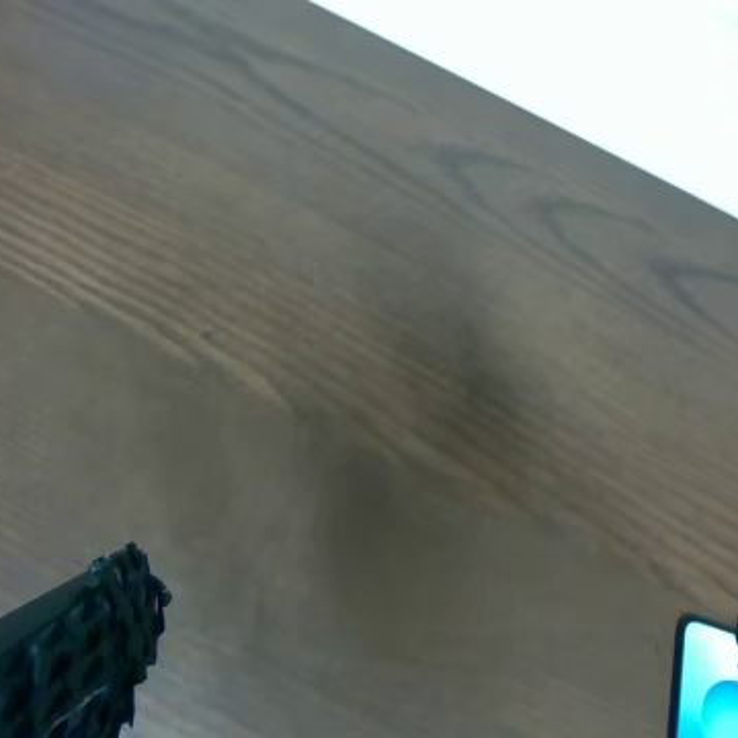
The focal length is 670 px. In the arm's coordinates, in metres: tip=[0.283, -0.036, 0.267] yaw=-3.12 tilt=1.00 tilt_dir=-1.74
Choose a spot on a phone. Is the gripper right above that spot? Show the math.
Phone: at (712, 708)
Spot straight below the gripper: (282, 704)
Error right in the image: about 0.243 m
Error up in the image: about 0.002 m
Image right, in the arm's axes = (cos(yaw), sin(yaw)) = (cos(-3.12), sin(-3.12)) = (-1.000, -0.022)
Image up, in the arm's axes = (-sin(yaw), cos(yaw)) = (0.022, -1.000)
Move = error right * image right + error up * image up = 0.243 * (-1.000, -0.022) + 0.002 * (0.022, -1.000) = (-0.243, -0.007) m
Target = tip + move = (0.283, -0.036) + (-0.243, -0.007) = (0.040, -0.043) m
Distance to move = sqrt((-0.243)^2 + (-0.007)^2) = 0.243 m
Lined up (within 0.02 m)? 0.243 >= 0.02, so no
